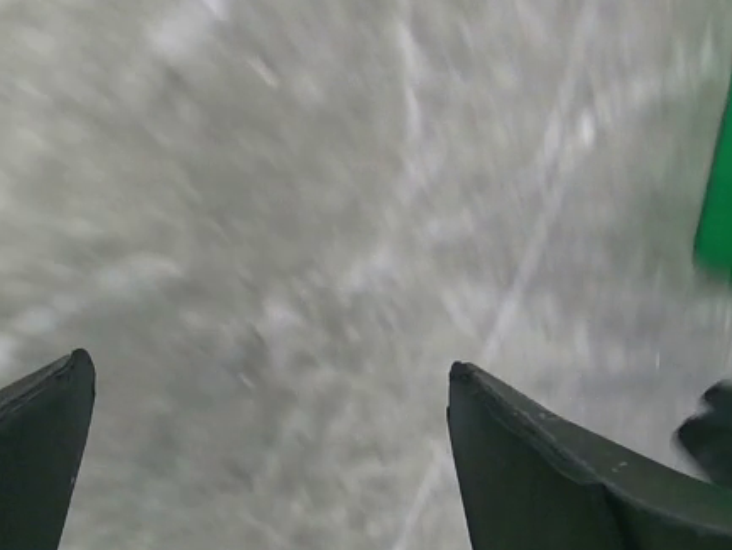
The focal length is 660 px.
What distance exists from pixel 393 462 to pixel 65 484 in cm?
28.5

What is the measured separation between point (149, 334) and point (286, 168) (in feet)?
0.362

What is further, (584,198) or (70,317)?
(584,198)

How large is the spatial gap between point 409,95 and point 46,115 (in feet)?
0.647

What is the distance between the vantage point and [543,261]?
44.7cm

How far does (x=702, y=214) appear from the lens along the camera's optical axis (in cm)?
53.0

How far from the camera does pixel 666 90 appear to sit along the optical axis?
0.503 metres

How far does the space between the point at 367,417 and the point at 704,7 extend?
0.398m

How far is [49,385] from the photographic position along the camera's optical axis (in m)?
0.118

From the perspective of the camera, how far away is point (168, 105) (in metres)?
0.310

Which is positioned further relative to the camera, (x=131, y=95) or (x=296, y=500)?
(x=296, y=500)

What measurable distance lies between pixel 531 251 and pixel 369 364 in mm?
138

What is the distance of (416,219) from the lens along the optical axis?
1.283 feet

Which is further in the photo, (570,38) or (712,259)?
(712,259)

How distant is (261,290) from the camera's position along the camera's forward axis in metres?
0.341

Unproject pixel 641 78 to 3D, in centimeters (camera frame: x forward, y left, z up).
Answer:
(48.8, -19.2, 13.7)

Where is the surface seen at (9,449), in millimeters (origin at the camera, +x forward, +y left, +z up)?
(100, 58, -28)

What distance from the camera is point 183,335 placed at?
0.320 m

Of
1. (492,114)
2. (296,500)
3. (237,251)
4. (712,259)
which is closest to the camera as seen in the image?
(237,251)

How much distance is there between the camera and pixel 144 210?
0.307m

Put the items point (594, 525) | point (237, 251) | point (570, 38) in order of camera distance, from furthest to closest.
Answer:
point (570, 38) → point (237, 251) → point (594, 525)

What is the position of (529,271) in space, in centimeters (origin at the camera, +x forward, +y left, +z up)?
(44.2, -10.5, 0.2)

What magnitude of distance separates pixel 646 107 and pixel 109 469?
427mm
